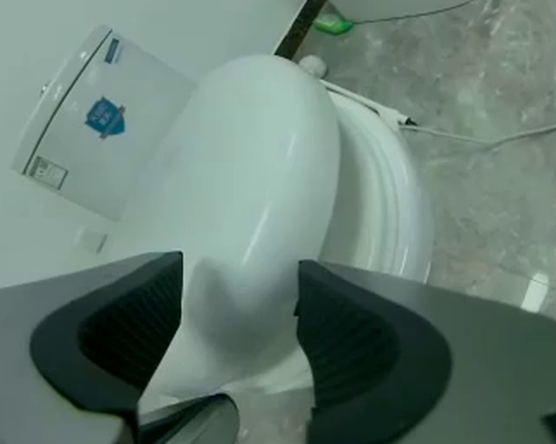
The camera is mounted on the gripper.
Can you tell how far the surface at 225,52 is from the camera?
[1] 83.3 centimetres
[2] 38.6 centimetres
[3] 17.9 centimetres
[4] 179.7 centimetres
1
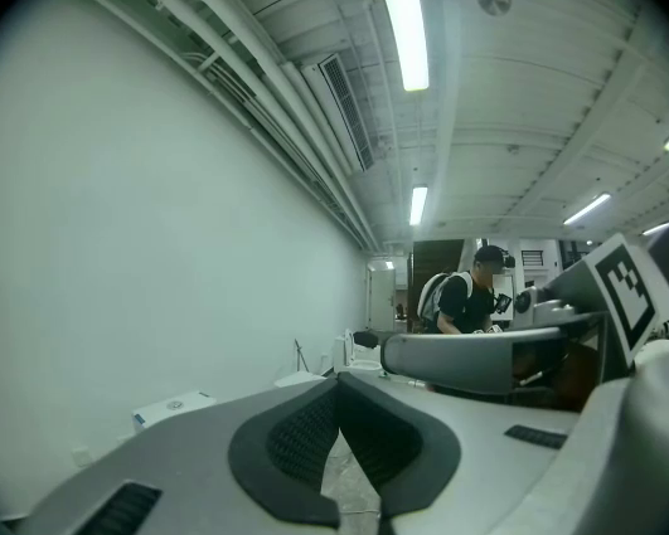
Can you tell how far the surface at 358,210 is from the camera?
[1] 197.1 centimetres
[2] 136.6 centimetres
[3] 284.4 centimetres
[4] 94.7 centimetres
3
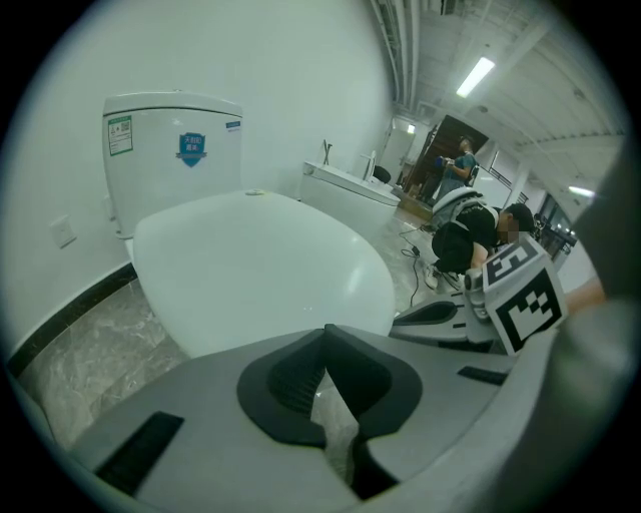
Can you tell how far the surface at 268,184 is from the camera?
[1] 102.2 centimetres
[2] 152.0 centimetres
1
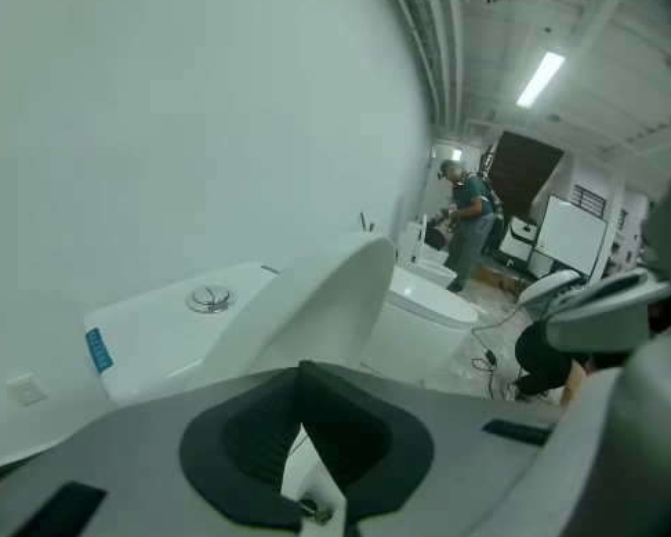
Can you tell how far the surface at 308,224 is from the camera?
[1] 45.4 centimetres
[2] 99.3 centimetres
2
